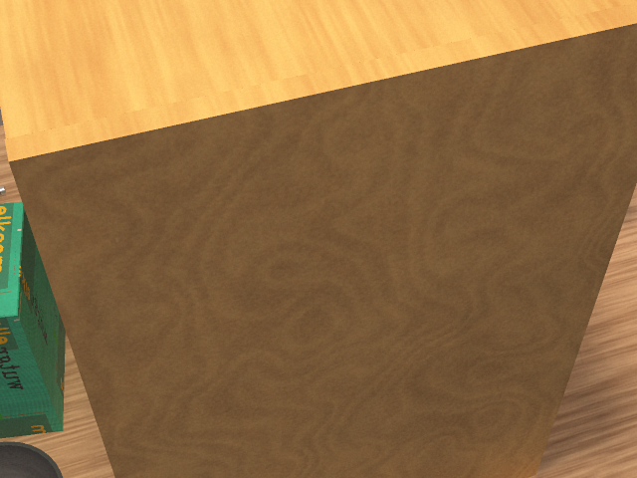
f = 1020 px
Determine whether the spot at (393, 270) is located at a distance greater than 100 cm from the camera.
No
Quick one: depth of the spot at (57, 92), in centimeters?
40.2 cm
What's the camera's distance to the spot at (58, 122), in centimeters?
39.1 cm
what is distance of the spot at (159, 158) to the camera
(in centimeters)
40.0 cm
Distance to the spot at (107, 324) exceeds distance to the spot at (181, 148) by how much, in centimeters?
6.7 cm
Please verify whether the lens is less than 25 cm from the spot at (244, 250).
No
